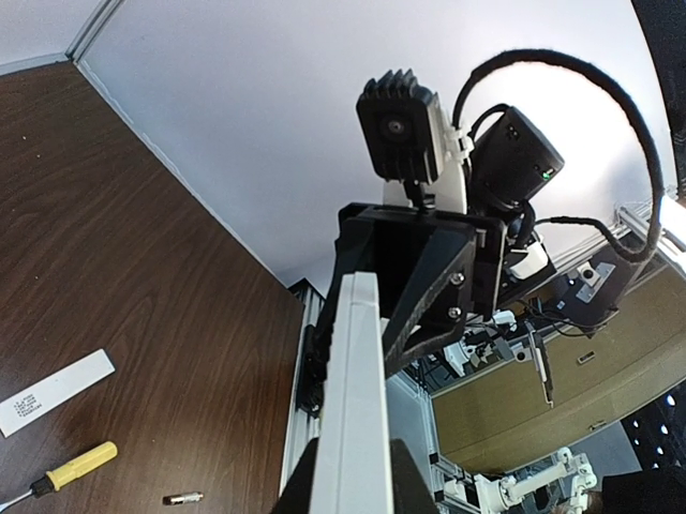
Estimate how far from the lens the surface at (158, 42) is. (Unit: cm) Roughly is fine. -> 51cm
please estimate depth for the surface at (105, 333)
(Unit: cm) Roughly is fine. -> 34cm
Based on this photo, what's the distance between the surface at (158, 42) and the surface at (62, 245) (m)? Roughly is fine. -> 0.42m
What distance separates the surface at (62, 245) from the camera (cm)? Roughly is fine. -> 34cm
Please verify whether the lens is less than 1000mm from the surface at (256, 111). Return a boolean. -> True
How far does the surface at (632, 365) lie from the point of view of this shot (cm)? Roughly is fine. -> 211cm
